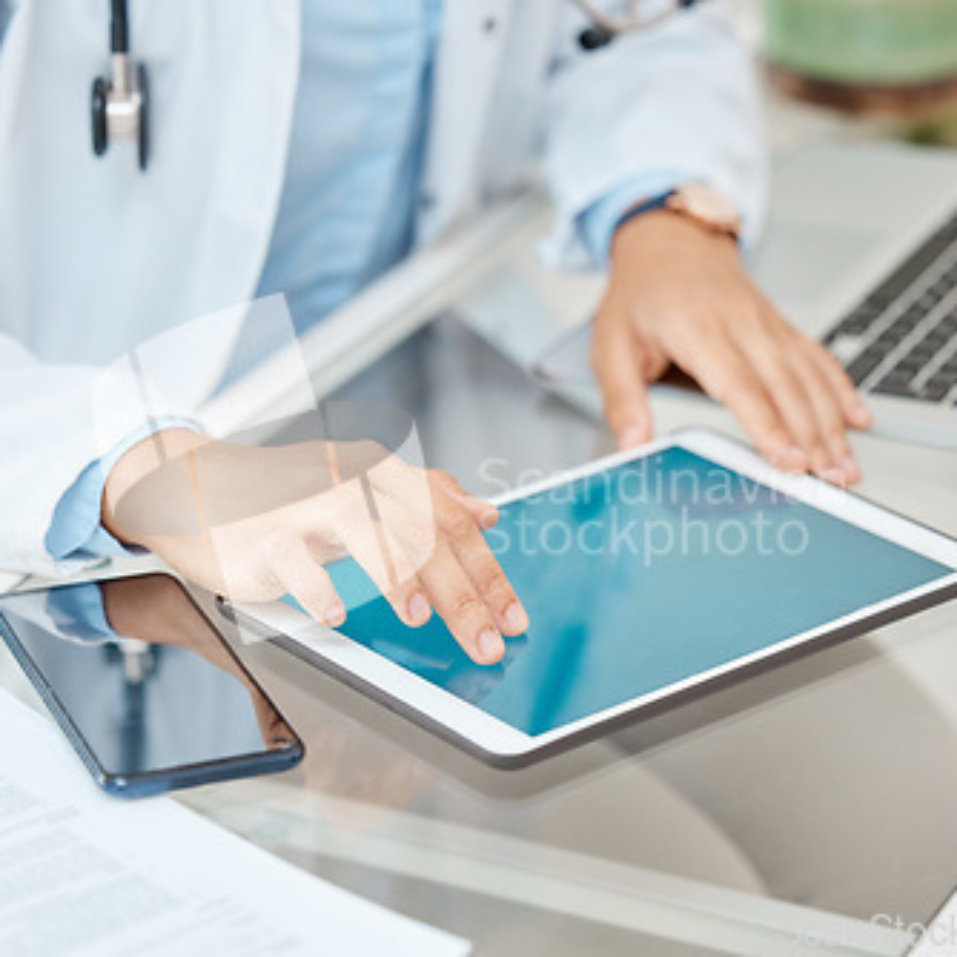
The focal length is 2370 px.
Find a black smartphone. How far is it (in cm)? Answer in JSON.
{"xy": [144, 686], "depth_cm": 85.8}
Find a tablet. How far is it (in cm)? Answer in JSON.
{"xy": [640, 597], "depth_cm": 90.3}
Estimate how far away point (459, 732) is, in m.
0.82
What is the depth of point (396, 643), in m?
0.87
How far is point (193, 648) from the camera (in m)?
0.89
